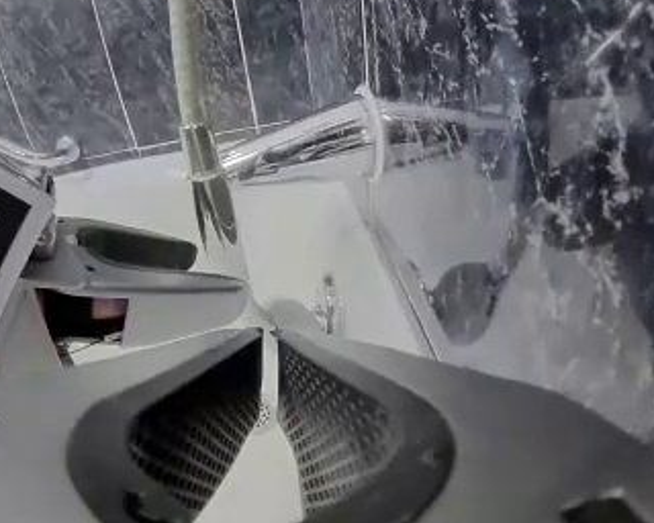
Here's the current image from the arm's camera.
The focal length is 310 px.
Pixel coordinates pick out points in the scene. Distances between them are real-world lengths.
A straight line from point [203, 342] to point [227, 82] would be 18.7 inches long.
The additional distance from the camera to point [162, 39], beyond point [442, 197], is 8.4 inches.
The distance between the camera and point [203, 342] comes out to 3.9 inches.
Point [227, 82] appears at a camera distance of 16.9 inches.
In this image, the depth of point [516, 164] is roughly 3.4 inches.
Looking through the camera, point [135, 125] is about 17.4 inches away.
